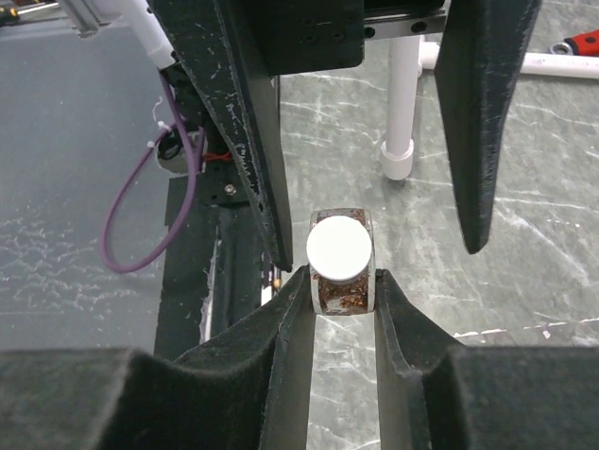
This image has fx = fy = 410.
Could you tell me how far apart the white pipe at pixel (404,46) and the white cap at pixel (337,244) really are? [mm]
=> 264 millimeters
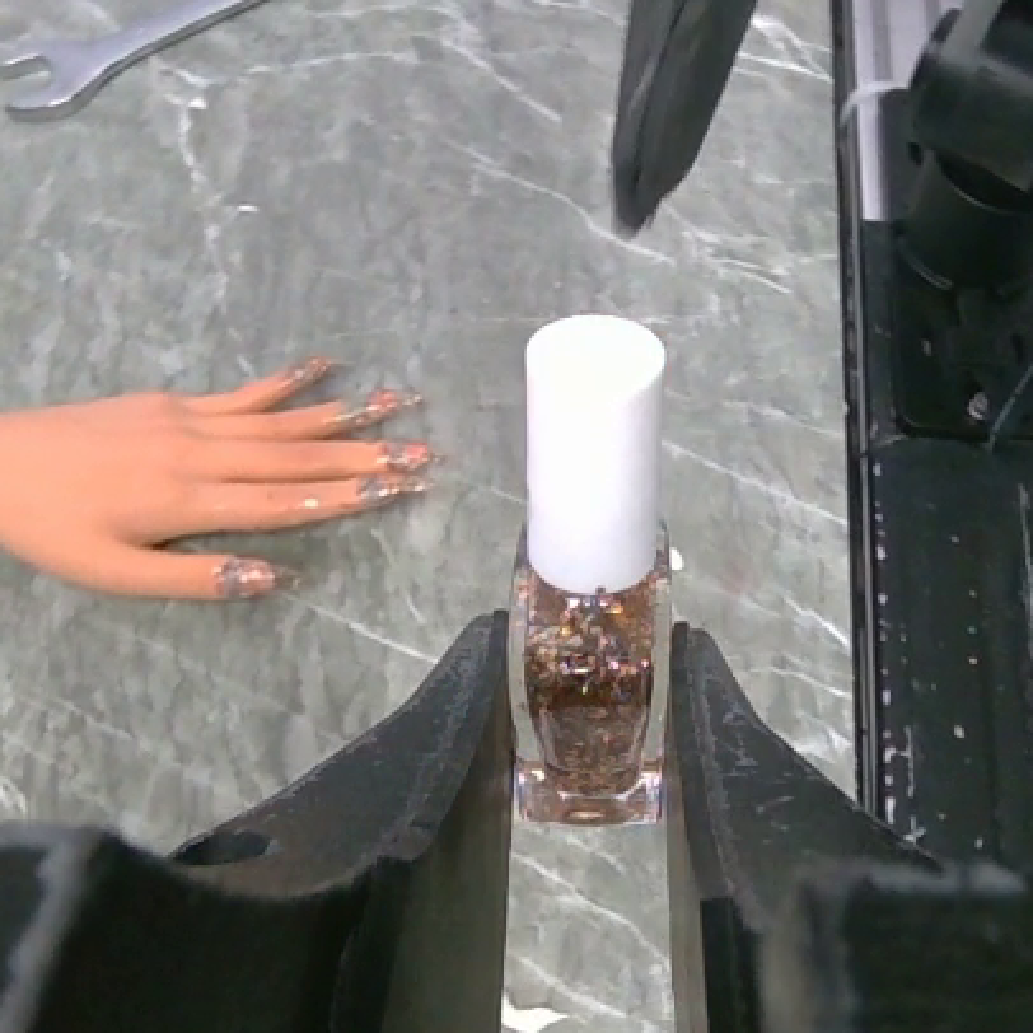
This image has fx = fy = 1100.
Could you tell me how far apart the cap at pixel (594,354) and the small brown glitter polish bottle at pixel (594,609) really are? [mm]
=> 31 millimeters
